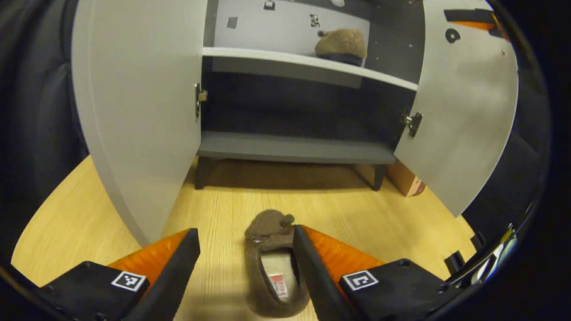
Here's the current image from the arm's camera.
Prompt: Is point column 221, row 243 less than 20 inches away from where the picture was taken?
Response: yes

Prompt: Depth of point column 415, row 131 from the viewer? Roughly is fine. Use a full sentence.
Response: Point column 415, row 131 appears at a camera distance of 15 inches.

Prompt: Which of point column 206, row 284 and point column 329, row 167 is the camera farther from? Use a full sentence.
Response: Comparing point column 329, row 167 and point column 206, row 284, the more distant object is point column 329, row 167.

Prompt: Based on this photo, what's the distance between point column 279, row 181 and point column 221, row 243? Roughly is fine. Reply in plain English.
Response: Straight-line distance, point column 279, row 181 to point column 221, row 243: 9 inches.

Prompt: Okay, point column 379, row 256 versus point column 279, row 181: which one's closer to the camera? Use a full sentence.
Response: Weighing point column 379, row 256 against point column 279, row 181 for camera distance, the nearer is point column 379, row 256.

